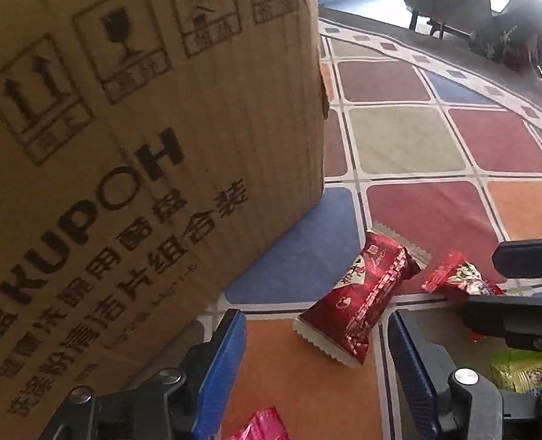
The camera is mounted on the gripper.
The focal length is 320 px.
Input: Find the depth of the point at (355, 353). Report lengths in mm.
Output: 111
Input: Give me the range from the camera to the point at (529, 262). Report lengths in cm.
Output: 10.2
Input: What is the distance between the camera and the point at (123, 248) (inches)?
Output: 3.4
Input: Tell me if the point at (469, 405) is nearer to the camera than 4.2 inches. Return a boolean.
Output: True
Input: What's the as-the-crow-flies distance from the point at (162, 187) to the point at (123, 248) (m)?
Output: 0.022
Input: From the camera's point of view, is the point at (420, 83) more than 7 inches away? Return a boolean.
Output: True
